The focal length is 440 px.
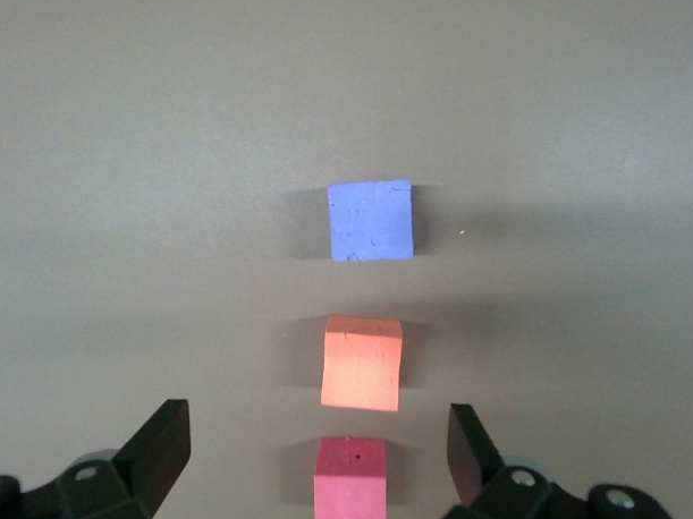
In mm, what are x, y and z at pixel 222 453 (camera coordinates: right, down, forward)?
(-120, 188, 422)

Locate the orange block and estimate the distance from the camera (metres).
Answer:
(363, 363), 0.347 metres

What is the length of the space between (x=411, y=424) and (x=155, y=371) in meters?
0.246

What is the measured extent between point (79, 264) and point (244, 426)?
0.706 feet

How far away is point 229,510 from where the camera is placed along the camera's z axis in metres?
0.430

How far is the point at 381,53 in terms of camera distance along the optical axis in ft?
1.205

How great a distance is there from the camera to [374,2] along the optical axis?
36.2 cm

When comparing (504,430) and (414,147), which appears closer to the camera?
(414,147)

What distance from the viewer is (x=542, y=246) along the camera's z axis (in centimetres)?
38.3

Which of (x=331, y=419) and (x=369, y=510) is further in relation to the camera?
(x=331, y=419)

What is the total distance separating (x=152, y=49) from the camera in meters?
0.374

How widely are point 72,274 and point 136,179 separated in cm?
11.0

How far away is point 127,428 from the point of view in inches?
16.66

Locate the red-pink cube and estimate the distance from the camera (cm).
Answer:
[349,484], 35.9 cm

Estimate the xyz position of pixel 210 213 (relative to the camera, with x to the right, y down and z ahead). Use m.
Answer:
(-0.121, -0.041, 0.391)

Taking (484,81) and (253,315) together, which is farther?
(253,315)

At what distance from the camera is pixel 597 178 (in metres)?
0.373

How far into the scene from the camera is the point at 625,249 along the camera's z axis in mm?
380

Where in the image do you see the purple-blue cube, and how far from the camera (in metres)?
[369, 220], 0.329 metres

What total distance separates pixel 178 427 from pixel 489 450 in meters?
0.096
